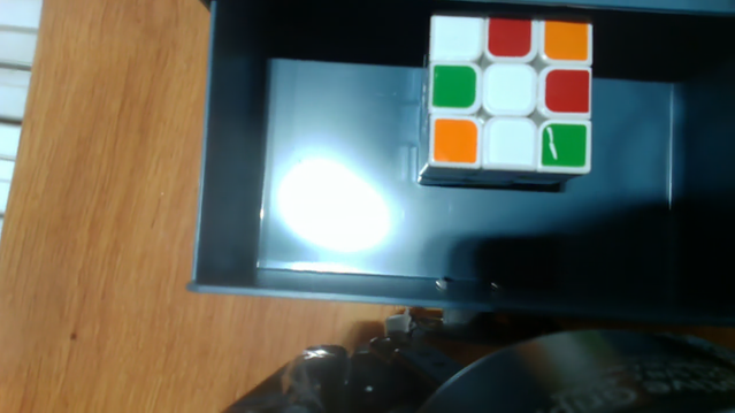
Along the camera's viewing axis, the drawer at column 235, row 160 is 0.212 metres out.
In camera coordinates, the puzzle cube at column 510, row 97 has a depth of 0.190 metres.
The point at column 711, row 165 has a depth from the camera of 0.219 metres.
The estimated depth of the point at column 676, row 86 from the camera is 0.239 metres.
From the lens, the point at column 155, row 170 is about 0.248 metres away.
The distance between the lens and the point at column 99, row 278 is 0.245 metres.
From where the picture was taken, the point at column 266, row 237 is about 0.242 metres away.
